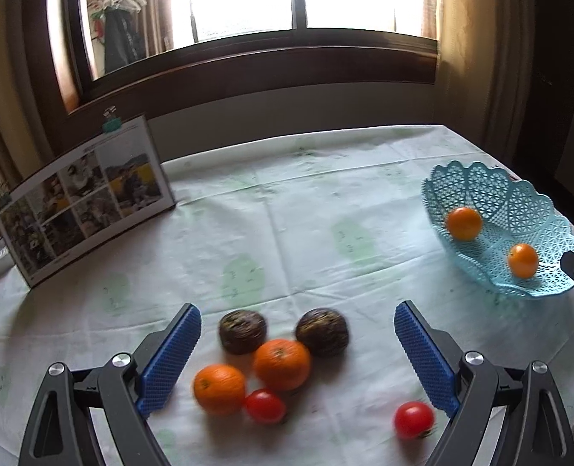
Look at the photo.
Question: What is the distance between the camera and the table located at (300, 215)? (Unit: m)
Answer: It's 0.312m away.

